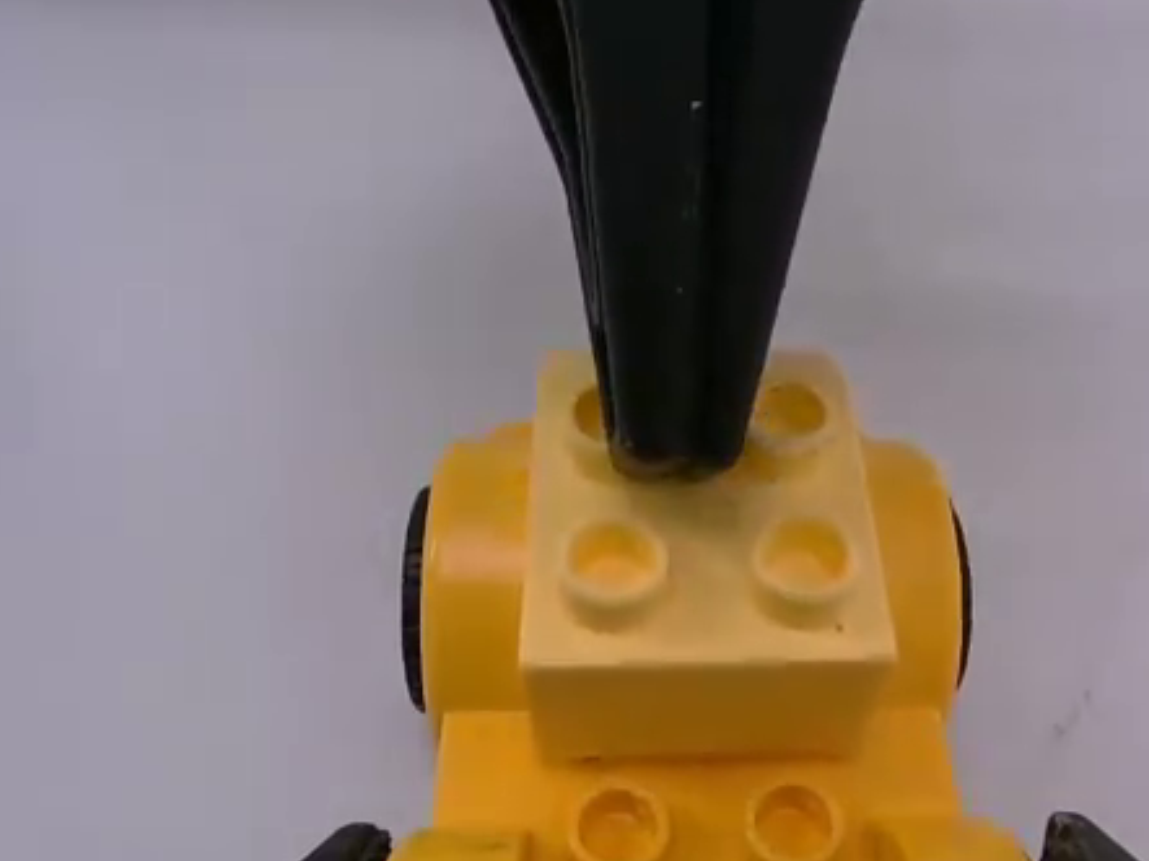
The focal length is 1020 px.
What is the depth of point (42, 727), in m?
0.120
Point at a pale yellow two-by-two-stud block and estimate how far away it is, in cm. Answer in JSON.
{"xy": [709, 623], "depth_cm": 8.8}
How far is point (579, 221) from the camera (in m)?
0.094
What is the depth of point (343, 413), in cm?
15.7
